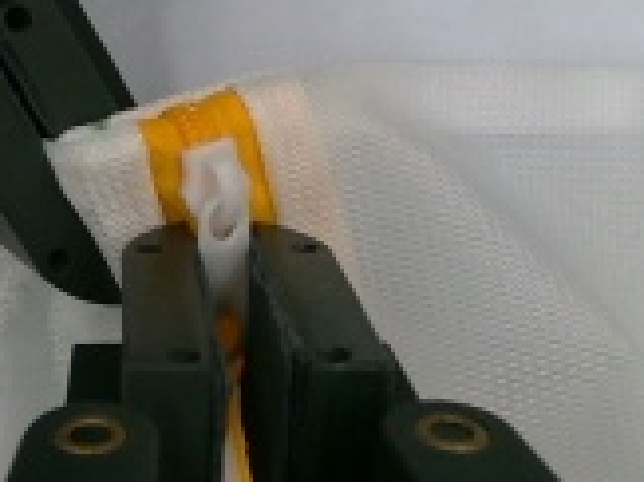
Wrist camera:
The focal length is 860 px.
Check: the point at 258,416 nearer than 46 millimetres to camera? Answer: nope
The point at 33,254 to the point at 460,116, how far? Answer: roughly 83 millimetres
please estimate depth for the point at 440,171 Answer: roughly 137 millimetres
Farther one, the point at 96,274 or the point at 460,116? Answer: the point at 460,116
I'm checking: the point at 33,254 further than 200 millimetres from the camera? Answer: nope
distance camera the point at 302,456 Answer: roughly 74 millimetres
